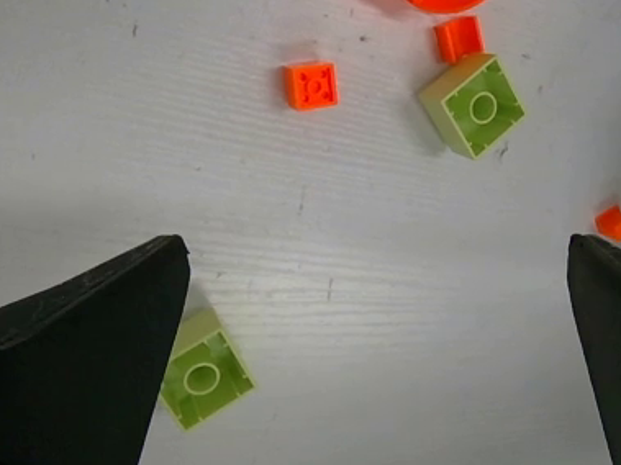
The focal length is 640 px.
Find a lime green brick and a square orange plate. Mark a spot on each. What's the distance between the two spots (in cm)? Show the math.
Lime green brick: pixel (205, 374), depth ≈ 23.9 cm
Square orange plate: pixel (310, 85), depth ≈ 23.8 cm
Offset across the image ≈ 11.5 cm
Depth offset = 23.9 - 23.8 = 0.1 cm
Distance = sqrt(offset across the image^2 + depth offset^2) = sqrt(11.5^2 + 0.1^2) = 11.5 cm
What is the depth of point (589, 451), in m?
0.381
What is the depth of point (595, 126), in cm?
32.2
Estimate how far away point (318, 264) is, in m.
0.271
